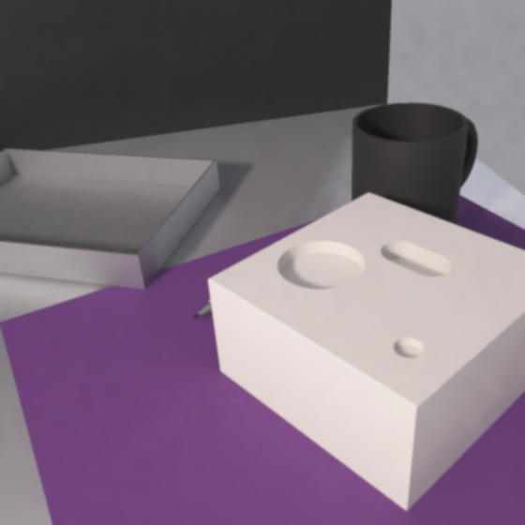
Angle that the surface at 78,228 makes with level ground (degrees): 0
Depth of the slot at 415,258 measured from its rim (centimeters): 1.1
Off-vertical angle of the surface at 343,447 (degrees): 0
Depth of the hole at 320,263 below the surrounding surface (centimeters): 0.8
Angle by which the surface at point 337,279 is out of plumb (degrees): 90
